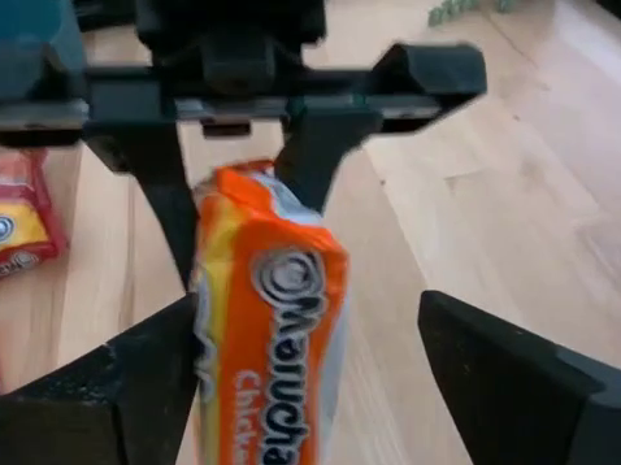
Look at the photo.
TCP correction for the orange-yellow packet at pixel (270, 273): 11 mm to the left and 19 mm up.
